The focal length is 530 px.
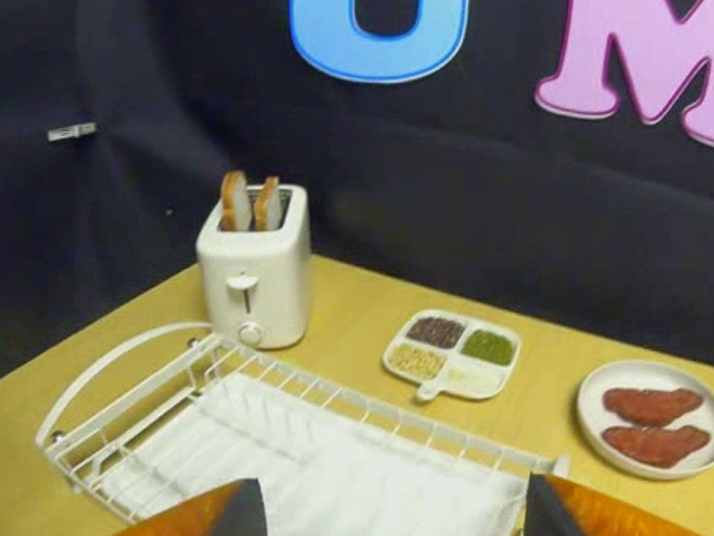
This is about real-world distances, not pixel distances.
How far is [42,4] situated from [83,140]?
0.311 meters

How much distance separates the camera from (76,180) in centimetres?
88.2

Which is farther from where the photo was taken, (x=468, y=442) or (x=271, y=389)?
(x=271, y=389)

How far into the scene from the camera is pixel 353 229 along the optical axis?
875 mm

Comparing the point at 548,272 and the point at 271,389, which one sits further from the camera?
the point at 548,272

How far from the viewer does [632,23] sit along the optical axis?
556mm

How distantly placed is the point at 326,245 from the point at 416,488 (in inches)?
21.70

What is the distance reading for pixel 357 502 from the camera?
43.2 cm

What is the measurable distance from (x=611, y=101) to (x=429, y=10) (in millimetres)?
288

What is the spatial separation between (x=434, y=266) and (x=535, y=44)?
0.421 metres

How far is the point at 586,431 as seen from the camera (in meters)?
0.498

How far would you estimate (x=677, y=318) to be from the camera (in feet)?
2.312

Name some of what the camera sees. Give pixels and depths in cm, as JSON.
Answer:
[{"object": "white toaster", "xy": [255, 276], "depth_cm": 58.0}, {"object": "white dish rack", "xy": [305, 483], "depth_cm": 45.4}]

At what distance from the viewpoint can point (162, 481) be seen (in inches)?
17.60

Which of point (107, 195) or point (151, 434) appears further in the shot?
point (107, 195)

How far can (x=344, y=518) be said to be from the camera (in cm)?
41.6

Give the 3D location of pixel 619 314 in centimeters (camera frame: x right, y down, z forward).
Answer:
(40.2, 8.2, 74.4)

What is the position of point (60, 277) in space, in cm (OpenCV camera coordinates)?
(-56.9, 1.9, 90.5)
